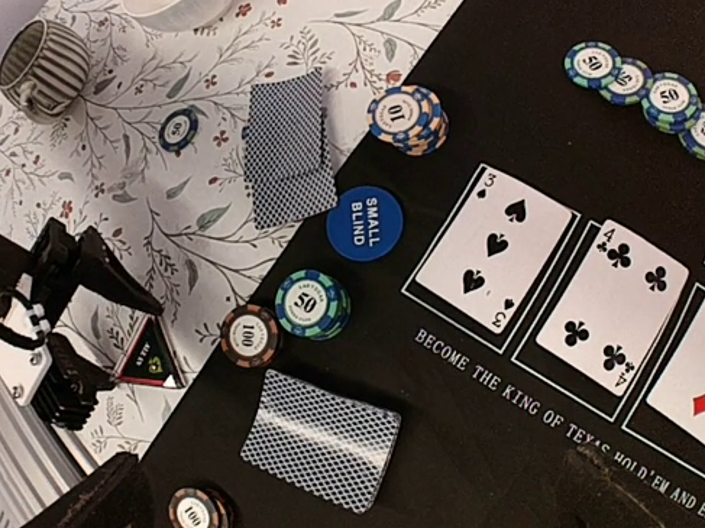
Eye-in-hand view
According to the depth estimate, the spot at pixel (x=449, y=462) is 10.4 inches from the camera.
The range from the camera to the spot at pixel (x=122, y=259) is 14.7 inches.
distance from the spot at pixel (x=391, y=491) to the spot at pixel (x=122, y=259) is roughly 10.6 inches
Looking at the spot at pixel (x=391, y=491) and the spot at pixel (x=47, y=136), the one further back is the spot at pixel (x=47, y=136).
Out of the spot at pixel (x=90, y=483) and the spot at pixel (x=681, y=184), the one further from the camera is the spot at pixel (x=681, y=184).
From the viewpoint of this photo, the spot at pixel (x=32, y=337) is 8.9 inches away.
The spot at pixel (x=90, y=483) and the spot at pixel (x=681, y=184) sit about 12.6 inches from each other.
